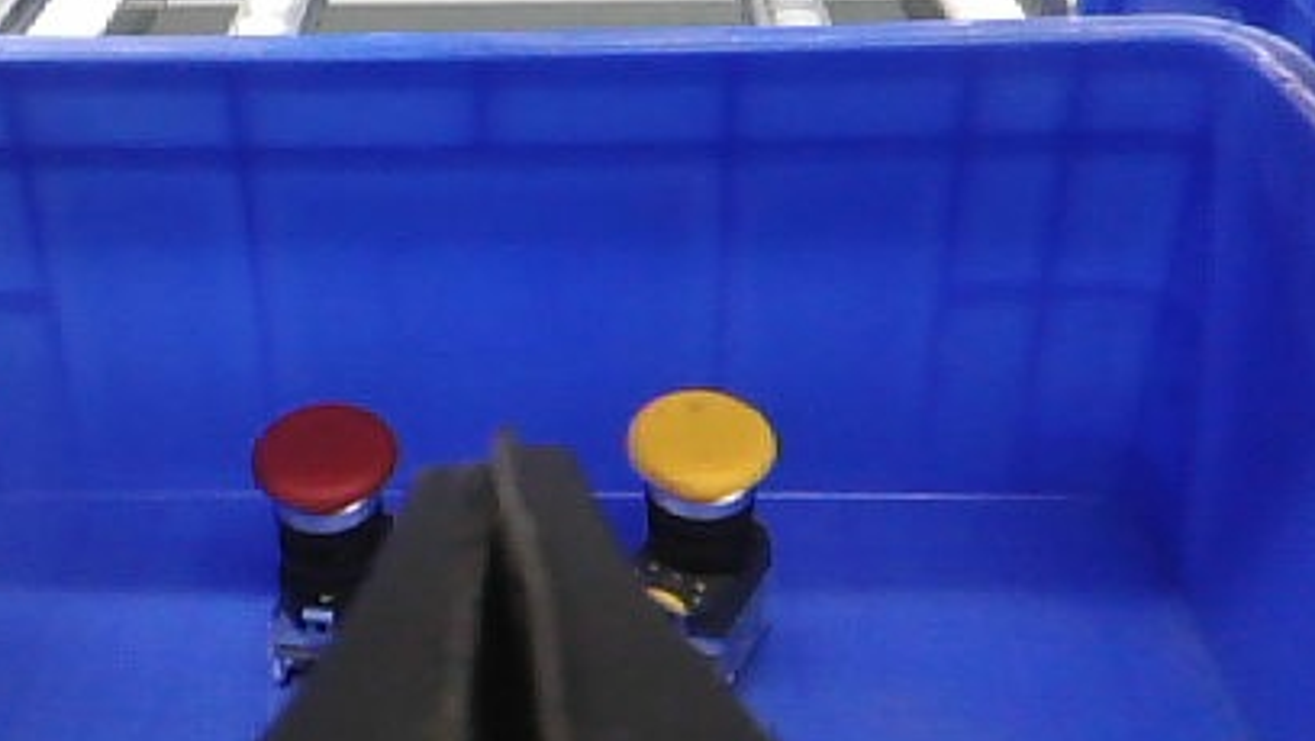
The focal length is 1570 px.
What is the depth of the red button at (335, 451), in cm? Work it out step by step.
Real span ≈ 3.7 cm
Edges: (261, 489), (388, 425)
Apparent span = √((388 - 261)² + (489 - 425)²) = 142 px
Depth = focal length · real span / apparent span = 1570 · 3.7 / 142 = 40.9 cm
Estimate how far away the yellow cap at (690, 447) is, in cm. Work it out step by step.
Real span ≈ 3.7 cm
Edges: (630, 447), (775, 447)
Apparent span = 775 - 630 = 145 px
Depth = focal length · real span / apparent span = 1570 · 3.7 / 145 = 40.1 cm
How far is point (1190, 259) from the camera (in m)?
0.44
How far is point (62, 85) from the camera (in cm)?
43.8
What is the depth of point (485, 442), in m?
0.49
